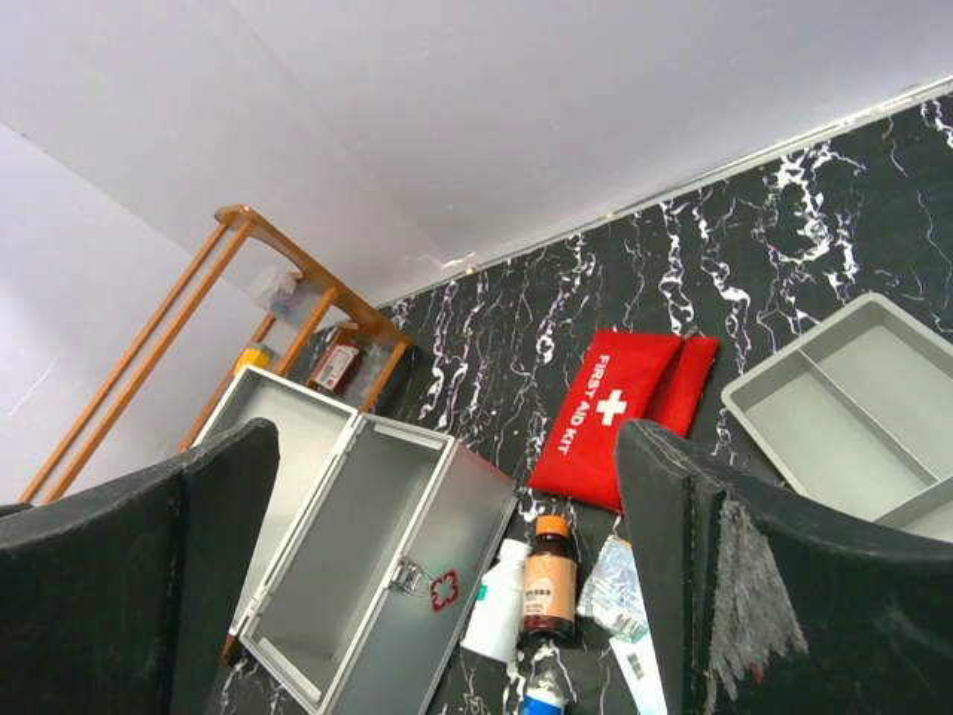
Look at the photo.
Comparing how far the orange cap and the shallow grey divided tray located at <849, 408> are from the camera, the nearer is the shallow grey divided tray.
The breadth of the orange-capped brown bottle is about 4.3 cm.
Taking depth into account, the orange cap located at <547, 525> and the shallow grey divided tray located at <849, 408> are 26.0 cm apart.
